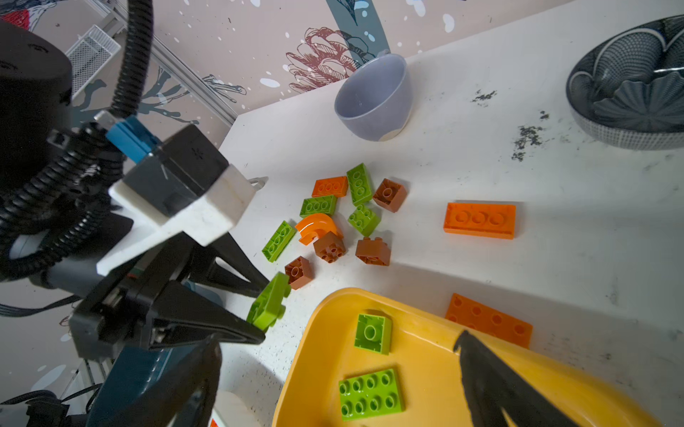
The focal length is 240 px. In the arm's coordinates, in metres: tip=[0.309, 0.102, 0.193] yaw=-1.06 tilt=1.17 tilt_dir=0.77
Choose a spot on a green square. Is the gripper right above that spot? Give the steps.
Green square: pixel (374, 326)
Spot straight below the gripper: (440, 374)
Offset right in the picture ≈ -0.051 m
Offset up in the picture ≈ 0.039 m
Picture right, in the arm's axes = (cos(yaw), sin(yaw)) = (cos(-1.06), sin(-1.06)) = (0.489, -0.872)
Picture up, in the arm's axes = (-sin(yaw), cos(yaw)) = (0.872, 0.489)
Move = offset right × picture right + offset up × picture up = -0.051 × (0.489, -0.872) + 0.039 × (0.872, 0.489) = (0.009, 0.064) m
New position = tip + move = (0.309, 0.102) + (0.009, 0.064) = (0.318, 0.166) m
Distance to move = √(0.009² + 0.064²) = 0.065 m
Lined up (within 0.02 m)? 0.065 ≥ 0.02, so no
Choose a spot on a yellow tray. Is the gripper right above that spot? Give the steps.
Yellow tray: pixel (328, 359)
Spot straight below the gripper: (440, 374)
Offset right in the picture ≈ -0.108 m
Offset up in the picture ≈ 0.016 m
Picture right, in the arm's axes = (cos(yaw), sin(yaw)) = (cos(-1.06), sin(-1.06)) = (0.489, -0.872)
Picture up, in the arm's axes = (-sin(yaw), cos(yaw)) = (0.872, 0.489)
Move = offset right × picture right + offset up × picture up = -0.108 × (0.489, -0.872) + 0.016 × (0.872, 0.489) = (-0.039, 0.102) m
New position = tip + move = (0.309, 0.102) + (-0.039, 0.102) = (0.270, 0.204) m
Distance to move = √((-0.039)² + 0.102²) = 0.109 m
Lined up (within 0.02 m)? 0.109 ≥ 0.02, so no
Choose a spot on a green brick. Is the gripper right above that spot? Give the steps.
Green brick: pixel (369, 393)
Spot straight below the gripper: (440, 374)
Offset right in the picture ≈ -0.068 m
Offset up in the picture ≈ -0.012 m
Picture right, in the arm's axes = (cos(yaw), sin(yaw)) = (cos(-1.06), sin(-1.06)) = (0.489, -0.872)
Picture up, in the arm's axes = (-sin(yaw), cos(yaw)) = (0.872, 0.489)
Move = offset right × picture right + offset up × picture up = -0.068 × (0.489, -0.872) + (-0.012) × (0.872, 0.489) = (-0.044, 0.053) m
New position = tip + move = (0.309, 0.102) + (-0.044, 0.053) = (0.265, 0.155) m
Distance to move = √((-0.044)² + 0.053²) = 0.069 m
Lined up (within 0.02 m)? 0.069 ≥ 0.02, so no
